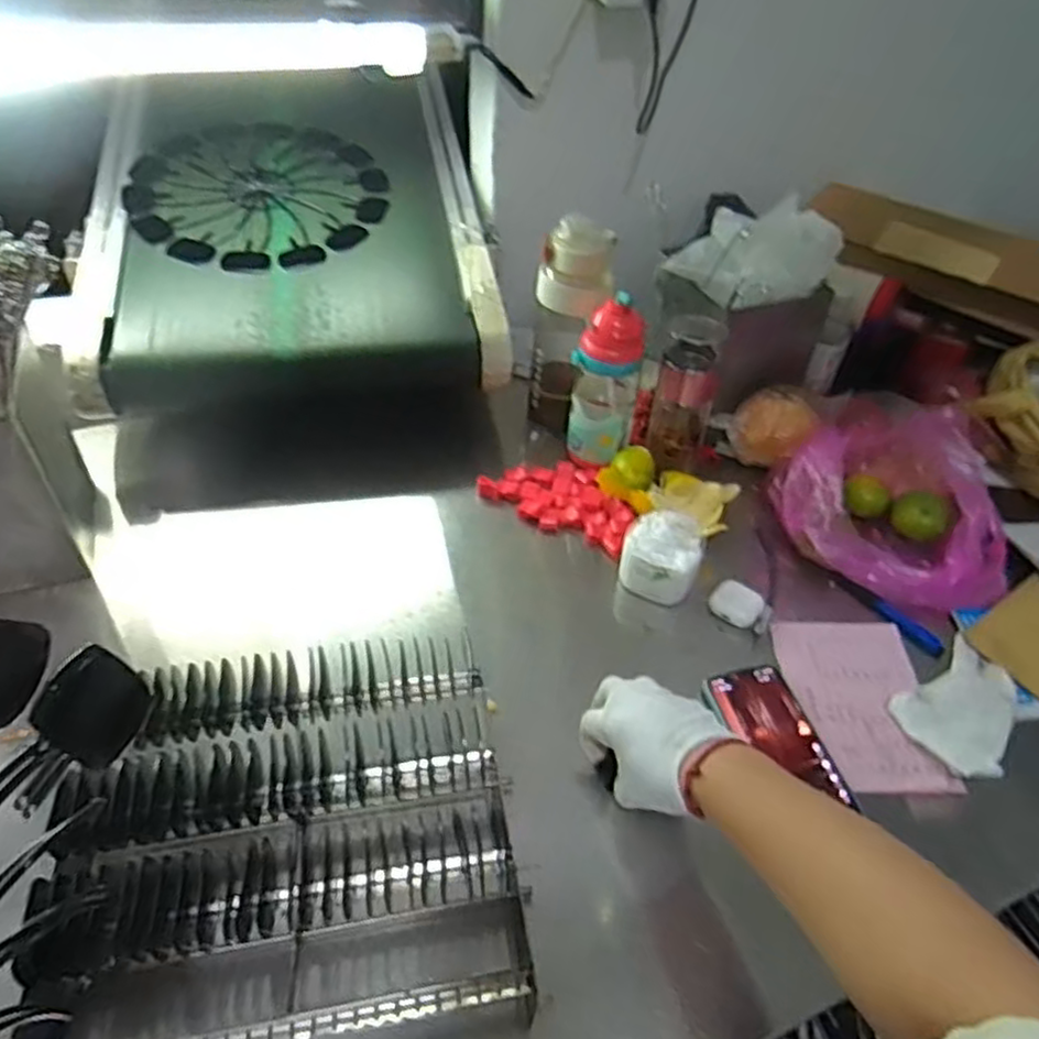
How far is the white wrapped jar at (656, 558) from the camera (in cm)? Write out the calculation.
Edges: (675, 511), (648, 602)
Physical span: about 9.8 cm
Apparent span = sqrt((675 - 648)^2 + (602 - 511)^2) = 95 px
Focal length: about 760 px
Depth = focal length * physical span / apparent span = 760 * 9.8 / 95 = 78.4 cm
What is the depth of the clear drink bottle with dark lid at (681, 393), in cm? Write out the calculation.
Edges: (699, 316), (668, 470)
Physical span: about 18.1 cm
Apparent span = sqrt((699 - 668)^2 + (470 - 316)^2) = 157 px
Depth = focal length * physical span / apparent span = 760 * 18.1 / 157 = 87.6 cm
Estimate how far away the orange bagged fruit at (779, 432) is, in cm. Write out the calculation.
Edges: (735, 458), (803, 391)
Physical span: about 11.6 cm
Apparent span = sqrt((803 - 735)^2 + (458 - 391)^2) = 95 px
Depth = focal length * physical span / apparent span = 760 * 11.6 / 95 = 92.8 cm
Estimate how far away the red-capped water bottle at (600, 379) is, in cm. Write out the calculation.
Edges: (620, 292), (588, 466)
Physical span: about 20.4 cm
Apparent span = sqrt((620 - 588)^2 + (466 - 292)^2) = 177 px
Depth = focal length * physical span / apparent span = 760 * 20.4 / 177 = 87.6 cm
